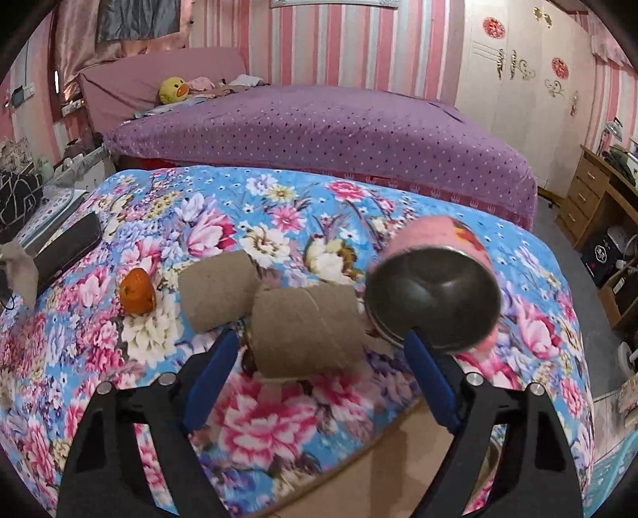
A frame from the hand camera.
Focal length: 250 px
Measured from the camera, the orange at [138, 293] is 14.3 cm away.
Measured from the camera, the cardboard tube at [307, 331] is 10.8 cm away.
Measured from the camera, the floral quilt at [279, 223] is 21.7 cm away.
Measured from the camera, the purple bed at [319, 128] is 70.6 cm away.
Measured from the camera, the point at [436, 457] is 8.8 cm away.
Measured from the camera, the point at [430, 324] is 14.0 cm away.
